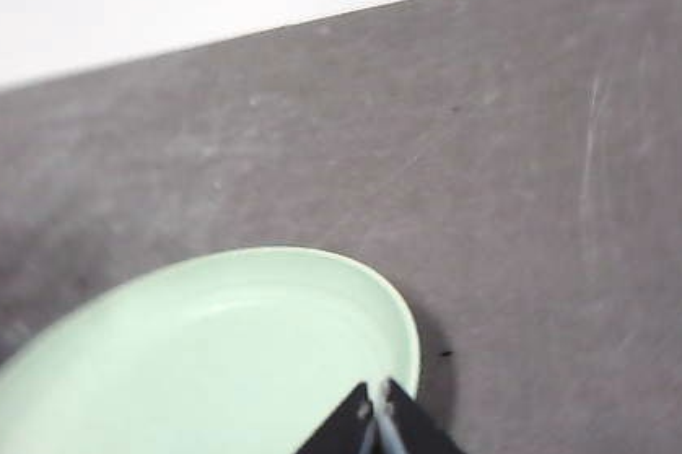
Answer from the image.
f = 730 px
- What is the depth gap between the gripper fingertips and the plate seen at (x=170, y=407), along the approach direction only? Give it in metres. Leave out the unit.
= 0.162
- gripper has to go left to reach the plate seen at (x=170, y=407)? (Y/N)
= Y
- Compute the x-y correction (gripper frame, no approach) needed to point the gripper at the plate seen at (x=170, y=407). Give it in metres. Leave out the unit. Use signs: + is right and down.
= [-0.091, 0.106]
